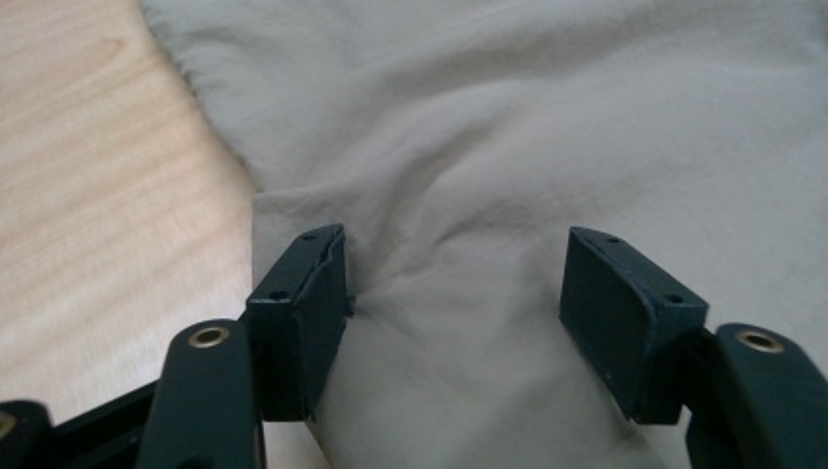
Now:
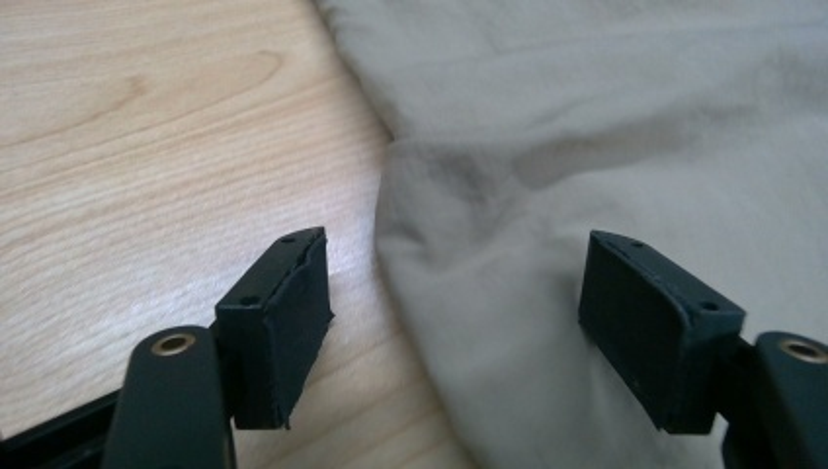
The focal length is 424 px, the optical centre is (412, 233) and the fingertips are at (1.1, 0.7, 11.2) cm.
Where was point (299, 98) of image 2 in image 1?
[133, 80]
